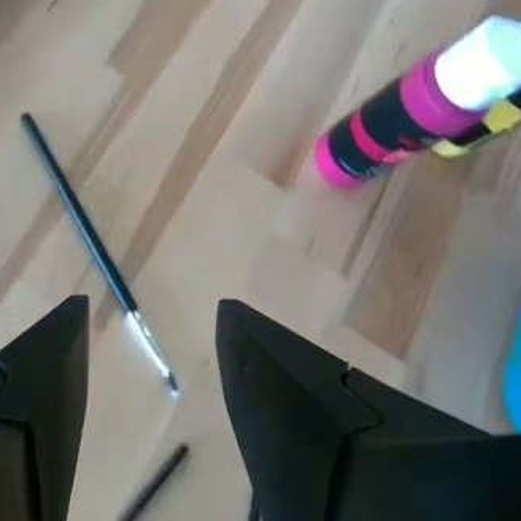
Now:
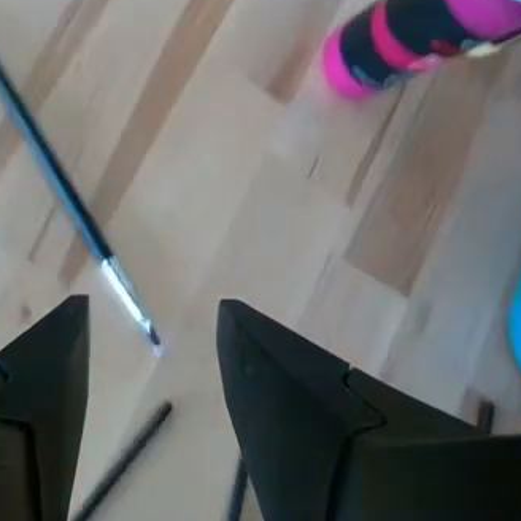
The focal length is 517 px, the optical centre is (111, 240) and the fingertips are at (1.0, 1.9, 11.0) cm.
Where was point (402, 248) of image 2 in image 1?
[395, 317]
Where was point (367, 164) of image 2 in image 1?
[359, 242]
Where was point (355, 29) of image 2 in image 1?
[339, 129]
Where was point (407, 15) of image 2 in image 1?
[376, 118]
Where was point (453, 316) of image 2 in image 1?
[449, 382]
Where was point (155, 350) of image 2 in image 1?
[174, 394]
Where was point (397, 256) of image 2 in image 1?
[391, 324]
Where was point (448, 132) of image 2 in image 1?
[430, 217]
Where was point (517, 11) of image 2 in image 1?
[460, 115]
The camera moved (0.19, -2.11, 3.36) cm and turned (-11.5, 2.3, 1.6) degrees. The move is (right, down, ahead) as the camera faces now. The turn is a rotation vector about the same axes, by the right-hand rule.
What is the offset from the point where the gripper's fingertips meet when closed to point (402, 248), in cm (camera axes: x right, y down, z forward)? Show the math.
Match in image 1: (395, 317)
Lens distortion: small
Corrected for the turn = (395, 317) rotated by (11.5, -2.3, -1.6) degrees = (367, 205)
Shift in y = 205 - 248 = -43 px
Pixels from centre = 205 - 240 = -35 px
Depth = (focal length * move down - pixels from centre * move ahead) / shift = (517 * (-2.11) - (-35) * 3.36) / (-43) = (-1090.87 - (-117.6)) / (-43) = -973.27 / (-43) = 22.6 cm
Right of the camera ~ 12.9 cm
Down from the camera ~ 0.3 cm
From the fingertips = (right, down, depth) - fingertips = (12.9, 0.3, 22.6) - (1.0, 1.9, 11.0) = (11.9, -1.6, 11.6) cm
Between the fingers? no
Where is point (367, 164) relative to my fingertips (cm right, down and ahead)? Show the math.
Match in image 1: (359, 242)
Lens distortion: small
Corrected for the turn = (359, 242) rotated by (11.5, -2.3, -1.6) degrees = (337, 131)
Shift in y = 131 - 164 = -33 px
Pixels from centre = 131 - 240 = -109 px
Depth = (focal length * move down - pixels from centre * move ahead) / shift = (517 * (-2.11) - (-109) * 3.36) / (-33) = (-1090.87 - (-366.24)) / (-33) = -724.63 / (-33) = 22.0 cm
Right of the camera ~ 11.1 cm
Down from the camera ~ -3.3 cm
From the fingertips = (right, down, depth) - fingertips = (11.1, -3.3, 22.0) - (1.0, 1.9, 11.0) = (10.1, -5.2, 11.0) cm
Between the fingers? no
